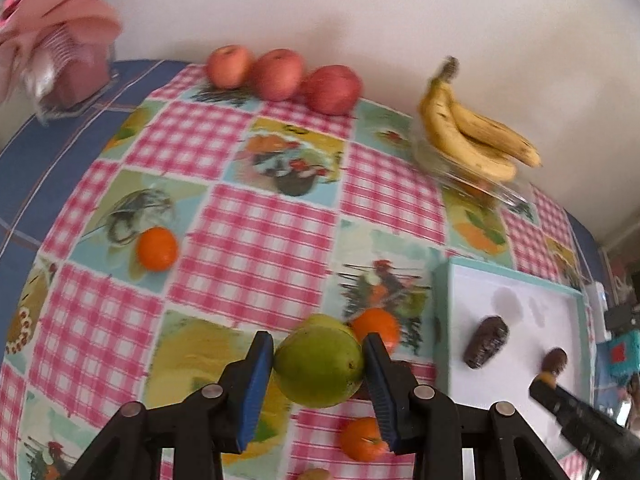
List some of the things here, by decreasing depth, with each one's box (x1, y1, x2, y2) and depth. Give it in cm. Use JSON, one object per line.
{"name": "red apple", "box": [303, 65, 362, 115], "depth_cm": 29.3}
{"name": "clear plastic container", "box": [410, 115, 528, 207], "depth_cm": 28.8}
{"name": "red apple", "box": [251, 49, 304, 101], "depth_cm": 28.7}
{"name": "red apple", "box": [206, 45, 253, 89], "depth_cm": 28.6}
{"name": "yellow banana", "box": [447, 85, 541, 167], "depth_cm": 27.1}
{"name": "yellow banana", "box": [419, 61, 516, 182], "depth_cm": 25.6}
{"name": "small brown nut", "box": [463, 316, 509, 369], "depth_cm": 20.7}
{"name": "orange fruit", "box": [349, 308, 401, 354], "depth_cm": 19.7}
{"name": "orange fruit", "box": [135, 227, 178, 271], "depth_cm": 18.5}
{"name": "orange fruit", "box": [339, 417, 389, 462], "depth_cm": 16.0}

